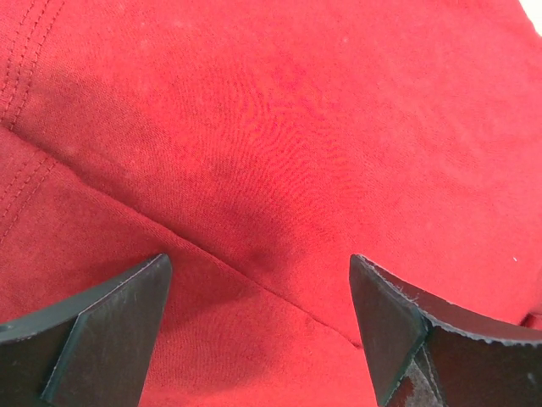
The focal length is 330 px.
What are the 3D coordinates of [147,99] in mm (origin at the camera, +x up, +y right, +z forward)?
(42, -51, 130)

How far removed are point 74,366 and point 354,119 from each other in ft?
0.524

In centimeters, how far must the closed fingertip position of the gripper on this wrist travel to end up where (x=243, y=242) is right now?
1.5

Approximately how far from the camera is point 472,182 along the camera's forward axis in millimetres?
218

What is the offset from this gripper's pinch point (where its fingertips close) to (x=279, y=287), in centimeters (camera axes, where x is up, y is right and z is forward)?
(-1.8, 0.9, 2.4)

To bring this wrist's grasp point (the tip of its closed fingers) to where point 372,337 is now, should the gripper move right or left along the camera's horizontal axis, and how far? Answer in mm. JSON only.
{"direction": "right", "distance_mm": 42}

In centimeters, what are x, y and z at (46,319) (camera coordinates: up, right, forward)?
(-2.7, -5.5, 7.8)

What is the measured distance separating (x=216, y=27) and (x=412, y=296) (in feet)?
0.419

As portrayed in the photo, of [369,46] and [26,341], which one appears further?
[369,46]

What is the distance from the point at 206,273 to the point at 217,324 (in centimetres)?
2.7

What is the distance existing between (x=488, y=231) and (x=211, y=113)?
20.9cm

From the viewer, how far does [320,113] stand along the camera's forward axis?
16.9 centimetres

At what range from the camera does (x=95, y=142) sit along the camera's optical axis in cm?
12.4

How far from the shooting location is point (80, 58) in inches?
4.81

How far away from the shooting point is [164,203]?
0.139 metres

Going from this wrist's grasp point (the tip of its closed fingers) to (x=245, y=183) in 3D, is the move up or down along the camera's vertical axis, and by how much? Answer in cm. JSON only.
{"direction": "up", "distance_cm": 3.5}

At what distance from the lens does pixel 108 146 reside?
0.126 meters

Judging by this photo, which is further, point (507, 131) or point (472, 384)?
point (507, 131)

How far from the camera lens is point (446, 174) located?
0.207m

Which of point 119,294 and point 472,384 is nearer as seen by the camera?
point 472,384

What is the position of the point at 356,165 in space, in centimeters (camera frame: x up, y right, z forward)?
(2.2, 4.4, 18.3)

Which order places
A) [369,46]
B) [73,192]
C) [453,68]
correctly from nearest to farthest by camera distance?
[73,192], [369,46], [453,68]

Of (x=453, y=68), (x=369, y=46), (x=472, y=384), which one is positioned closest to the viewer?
(x=472, y=384)

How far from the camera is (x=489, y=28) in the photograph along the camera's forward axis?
0.206m

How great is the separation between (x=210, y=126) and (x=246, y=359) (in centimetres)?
11.7

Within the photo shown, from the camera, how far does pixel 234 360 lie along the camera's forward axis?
0.166 meters

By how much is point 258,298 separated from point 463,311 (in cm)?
10.2
